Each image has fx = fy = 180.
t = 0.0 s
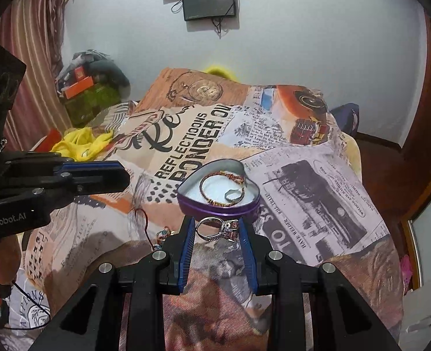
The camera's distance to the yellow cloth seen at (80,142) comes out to 55.9 centimetres.
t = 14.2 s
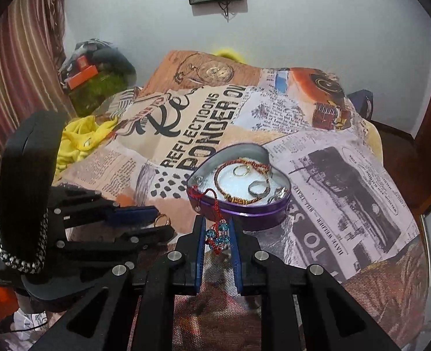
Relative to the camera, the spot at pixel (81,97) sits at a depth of 117.5 centimetres.
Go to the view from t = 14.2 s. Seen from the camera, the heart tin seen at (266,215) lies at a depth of 14.6 centimetres.
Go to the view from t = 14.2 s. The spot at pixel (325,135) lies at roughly 26.0 centimetres from the camera.
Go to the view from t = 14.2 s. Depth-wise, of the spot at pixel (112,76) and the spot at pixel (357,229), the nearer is the spot at pixel (357,229).
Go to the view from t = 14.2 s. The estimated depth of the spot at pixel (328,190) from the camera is 17.9 centimetres.
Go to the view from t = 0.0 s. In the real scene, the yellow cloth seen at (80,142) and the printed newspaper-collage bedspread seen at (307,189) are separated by 75.9 centimetres, point to point.
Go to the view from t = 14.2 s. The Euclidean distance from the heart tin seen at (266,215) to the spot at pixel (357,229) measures 10.4 centimetres.
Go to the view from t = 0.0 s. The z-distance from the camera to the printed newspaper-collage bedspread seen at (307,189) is 24.0 centimetres.
